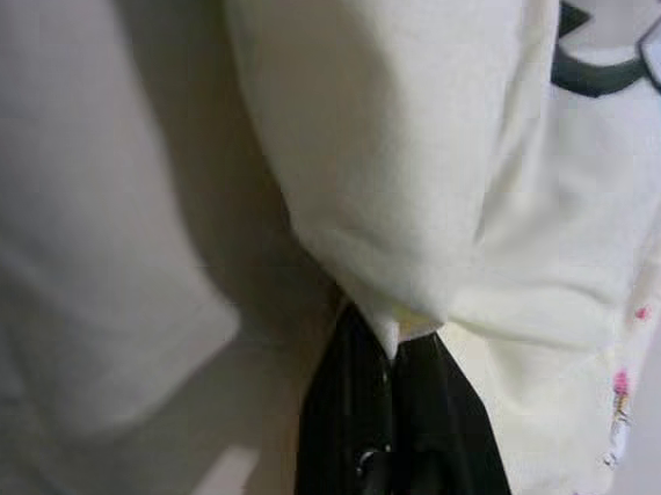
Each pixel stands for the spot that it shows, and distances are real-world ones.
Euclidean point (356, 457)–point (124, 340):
1.6 in
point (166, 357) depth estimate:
3.3 in
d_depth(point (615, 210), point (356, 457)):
1.8 in
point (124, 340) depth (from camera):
3.1 in
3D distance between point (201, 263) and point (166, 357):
0.8 in
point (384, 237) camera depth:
2.7 in
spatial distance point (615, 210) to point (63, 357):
4.7 in
